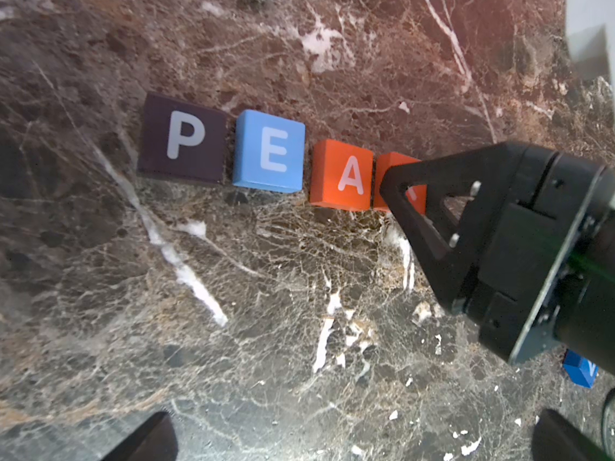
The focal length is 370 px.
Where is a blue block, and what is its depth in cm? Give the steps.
Pixel: (269, 139)
Edge pixels: (266, 190), (272, 116)
Span in pixels = √((272 - 266)² + (190 - 116)²) = 74 px
Real span ≈ 3.1 cm
Distance from the camera = focal length · real span / span in pixels = 370 · 3.1 / 74 = 15.5 cm
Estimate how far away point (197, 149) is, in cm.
14.6
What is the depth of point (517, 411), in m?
0.288
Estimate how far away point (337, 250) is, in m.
0.199
